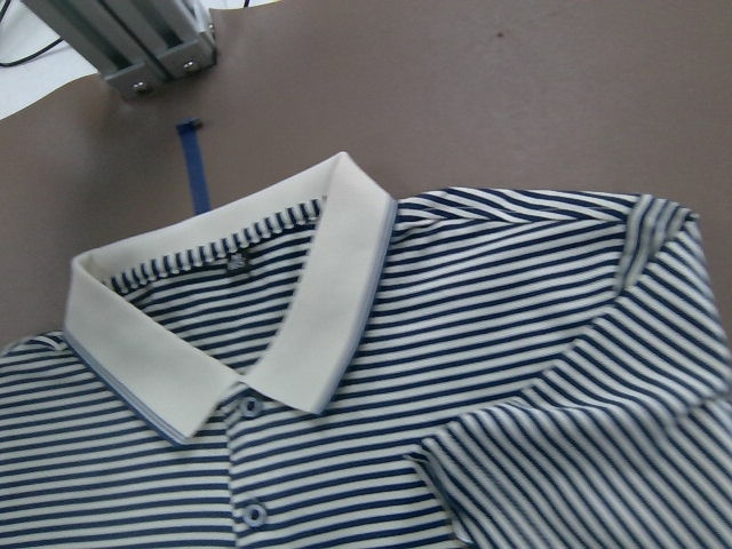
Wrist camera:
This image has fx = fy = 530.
farther from camera (the spot at column 469, row 292 vs the spot at column 280, row 134): The spot at column 280, row 134
farther from camera (the spot at column 655, row 517 vs the spot at column 522, row 172): The spot at column 522, row 172
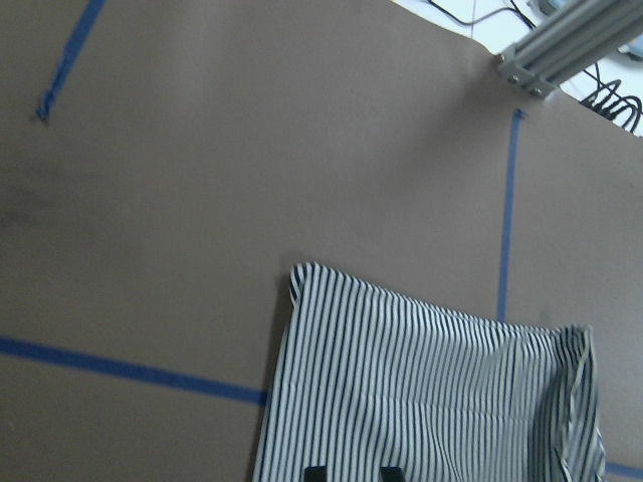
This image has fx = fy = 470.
farther from camera (the spot at column 178, row 374 vs the spot at column 595, row 36): The spot at column 595, row 36
farther from camera (the spot at column 77, row 93 vs the spot at column 547, row 65): The spot at column 547, row 65
